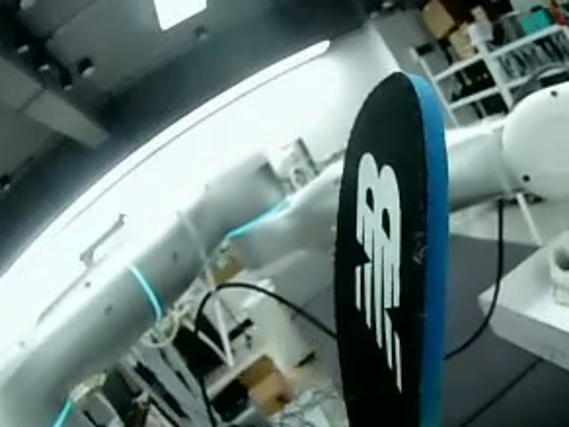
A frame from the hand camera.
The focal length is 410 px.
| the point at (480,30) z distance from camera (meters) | 3.8 |
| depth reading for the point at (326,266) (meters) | 2.2 |
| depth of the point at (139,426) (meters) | 1.9 |
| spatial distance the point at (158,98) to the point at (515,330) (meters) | 4.9 |
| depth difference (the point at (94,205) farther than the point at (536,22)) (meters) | 1.9 |
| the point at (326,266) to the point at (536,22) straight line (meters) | 2.9 |
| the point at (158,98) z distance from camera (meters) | 4.8 |
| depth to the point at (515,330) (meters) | 0.7 |
